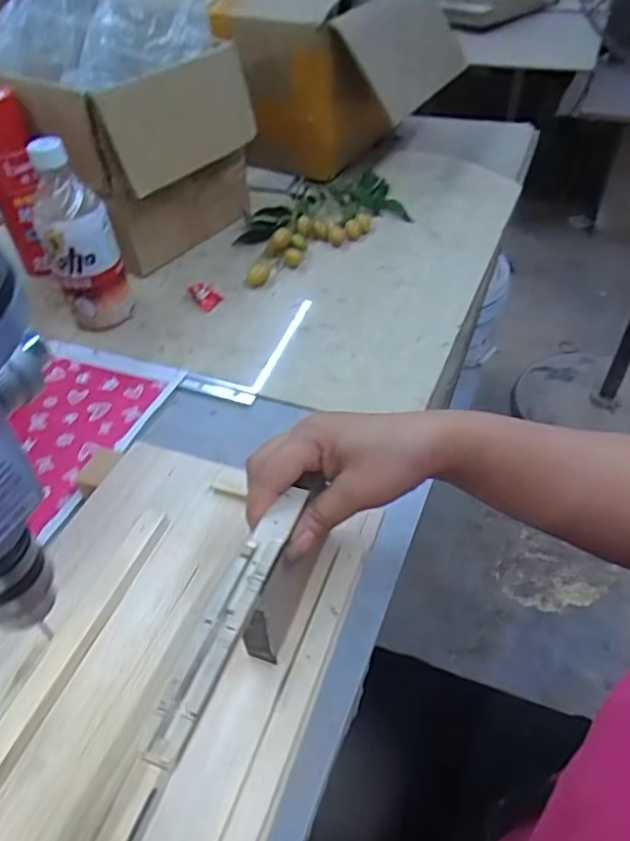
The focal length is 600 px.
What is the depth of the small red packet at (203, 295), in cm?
67.6
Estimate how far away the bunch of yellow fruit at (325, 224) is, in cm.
76.8
